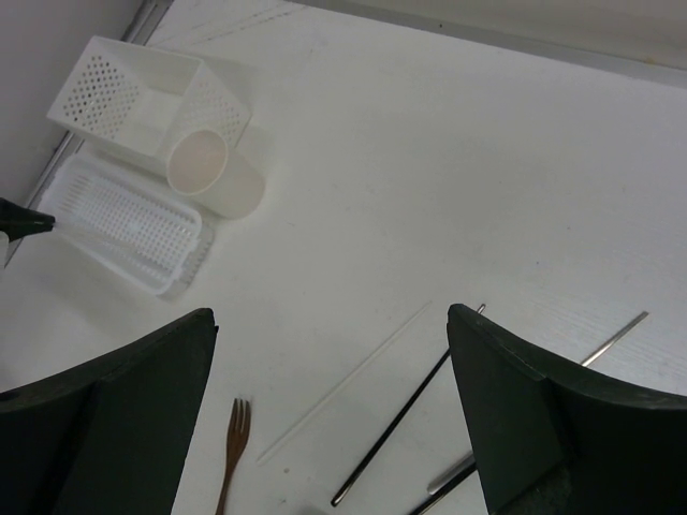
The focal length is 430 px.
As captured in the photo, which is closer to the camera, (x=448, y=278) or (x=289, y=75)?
(x=448, y=278)

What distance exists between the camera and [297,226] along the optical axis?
0.473 metres

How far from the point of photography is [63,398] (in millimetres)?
73

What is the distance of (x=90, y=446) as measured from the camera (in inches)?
3.03

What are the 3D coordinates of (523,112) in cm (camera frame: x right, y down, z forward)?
(17.9, -15.0, 42.4)

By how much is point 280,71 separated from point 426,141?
226 mm

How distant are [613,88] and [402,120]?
205 millimetres

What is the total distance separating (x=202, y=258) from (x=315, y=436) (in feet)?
0.793

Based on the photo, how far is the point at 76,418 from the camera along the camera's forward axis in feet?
0.239

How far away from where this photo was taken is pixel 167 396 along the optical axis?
0.357 ft

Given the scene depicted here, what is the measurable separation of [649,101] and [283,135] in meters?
0.378

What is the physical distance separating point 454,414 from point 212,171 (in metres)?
0.366

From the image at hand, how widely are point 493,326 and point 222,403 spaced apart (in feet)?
1.288

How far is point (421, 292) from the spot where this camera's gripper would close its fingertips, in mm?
272

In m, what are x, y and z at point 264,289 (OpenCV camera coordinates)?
(-0.089, 0.031, 0.466)

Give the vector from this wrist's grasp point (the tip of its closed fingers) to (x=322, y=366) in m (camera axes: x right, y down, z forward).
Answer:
(-0.018, 0.086, 0.272)

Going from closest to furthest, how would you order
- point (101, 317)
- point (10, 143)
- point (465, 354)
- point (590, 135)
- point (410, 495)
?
1. point (465, 354)
2. point (410, 495)
3. point (590, 135)
4. point (101, 317)
5. point (10, 143)

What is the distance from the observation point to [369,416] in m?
0.393

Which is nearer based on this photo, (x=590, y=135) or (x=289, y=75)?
(x=590, y=135)

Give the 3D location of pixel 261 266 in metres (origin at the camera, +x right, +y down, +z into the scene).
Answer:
(-0.094, 0.007, 0.475)

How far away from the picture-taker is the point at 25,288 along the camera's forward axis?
59.3 centimetres

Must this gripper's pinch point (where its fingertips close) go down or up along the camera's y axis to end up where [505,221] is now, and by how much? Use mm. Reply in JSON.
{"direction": "up", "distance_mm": 56}

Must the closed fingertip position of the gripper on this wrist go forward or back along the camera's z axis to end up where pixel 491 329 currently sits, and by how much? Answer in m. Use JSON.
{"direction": "back", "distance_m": 0.035}

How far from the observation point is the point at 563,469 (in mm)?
70

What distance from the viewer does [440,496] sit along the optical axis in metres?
0.355

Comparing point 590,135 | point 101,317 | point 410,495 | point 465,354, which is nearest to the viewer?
point 465,354
